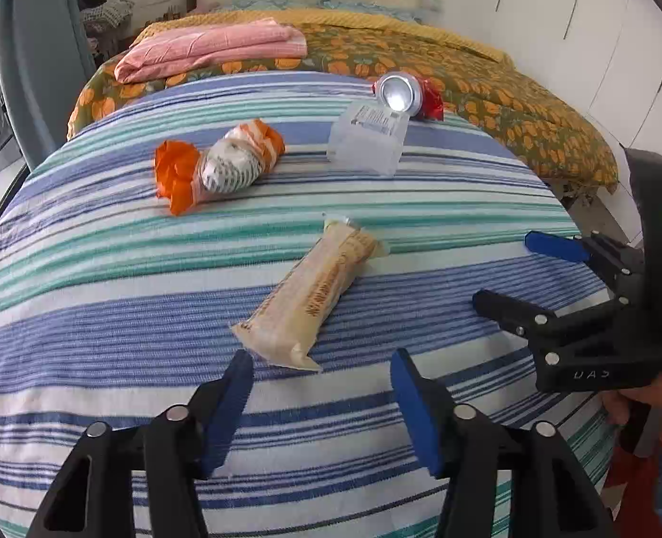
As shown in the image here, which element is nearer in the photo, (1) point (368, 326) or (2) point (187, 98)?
(1) point (368, 326)

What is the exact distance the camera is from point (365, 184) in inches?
8.78

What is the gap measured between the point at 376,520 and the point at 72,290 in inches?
8.51

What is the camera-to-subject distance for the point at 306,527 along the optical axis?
0.281 feet

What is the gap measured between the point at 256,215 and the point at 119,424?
15.0 centimetres

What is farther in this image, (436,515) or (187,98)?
(187,98)

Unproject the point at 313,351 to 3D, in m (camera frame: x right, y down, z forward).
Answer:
(-0.008, 0.040, 0.137)

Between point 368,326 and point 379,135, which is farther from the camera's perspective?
point 379,135

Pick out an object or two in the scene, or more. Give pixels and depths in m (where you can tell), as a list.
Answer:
- clear plastic box (368, 140)
- crushed red can (406, 95): 0.295 m
- crumpled orange wrapper (218, 162): 0.174 m
- tan snack wrapper (311, 291): 0.128 m

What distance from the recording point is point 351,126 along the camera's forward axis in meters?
0.22

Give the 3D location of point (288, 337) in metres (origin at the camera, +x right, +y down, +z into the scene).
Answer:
(-0.017, 0.027, 0.114)

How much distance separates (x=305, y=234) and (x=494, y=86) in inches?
29.63

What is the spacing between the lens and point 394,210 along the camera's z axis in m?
0.21

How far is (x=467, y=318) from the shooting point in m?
0.16

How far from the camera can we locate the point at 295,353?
11.3 cm

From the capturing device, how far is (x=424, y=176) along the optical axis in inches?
9.60

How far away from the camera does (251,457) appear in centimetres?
10.2

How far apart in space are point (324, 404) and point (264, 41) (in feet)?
1.78
